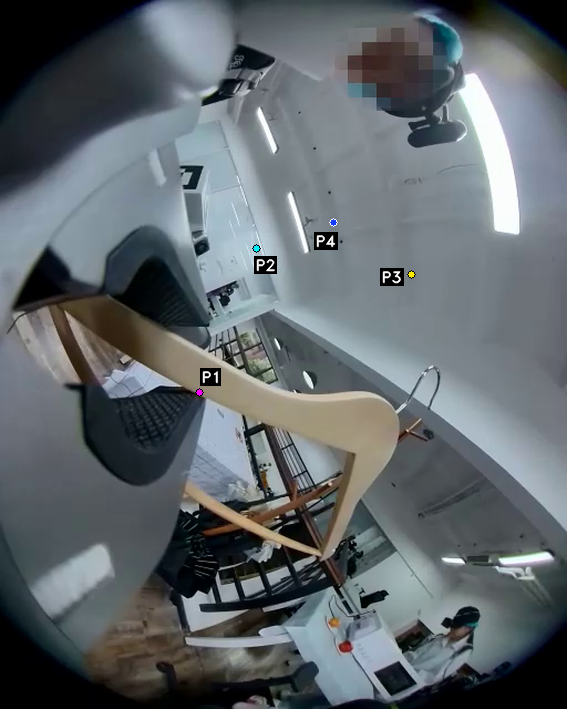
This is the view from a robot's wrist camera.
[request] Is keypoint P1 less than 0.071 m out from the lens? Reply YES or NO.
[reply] NO.
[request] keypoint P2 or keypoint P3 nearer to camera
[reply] Keypoint P3.
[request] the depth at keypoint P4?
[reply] 2.94 m.
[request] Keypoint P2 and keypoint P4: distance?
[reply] 1.93 m.
